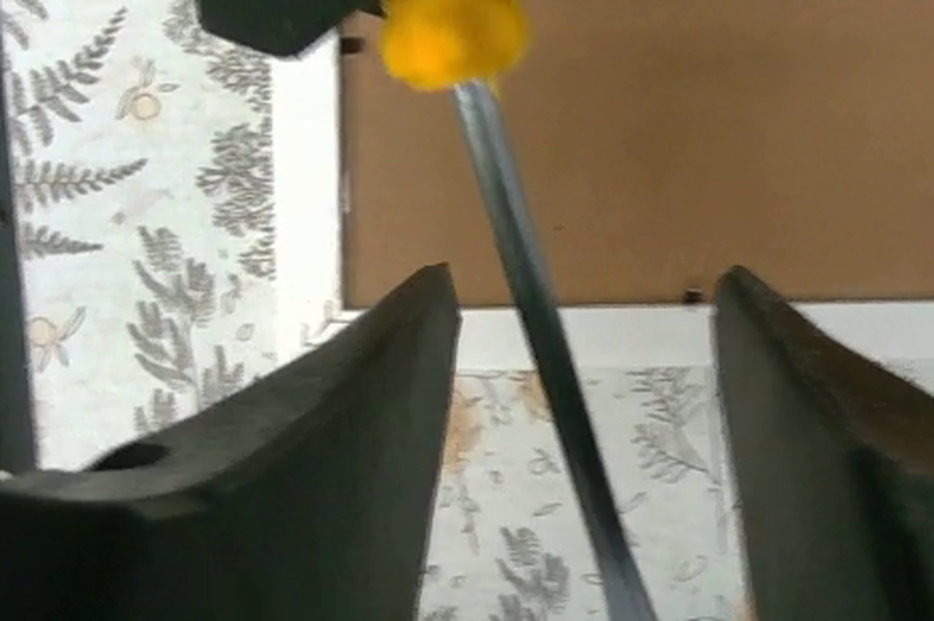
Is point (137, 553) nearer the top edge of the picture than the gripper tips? No.
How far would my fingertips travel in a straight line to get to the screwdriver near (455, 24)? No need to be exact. Something like 6 centimeters.
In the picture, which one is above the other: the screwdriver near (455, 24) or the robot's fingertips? The screwdriver near (455, 24) appears above the robot's fingertips in the picture.
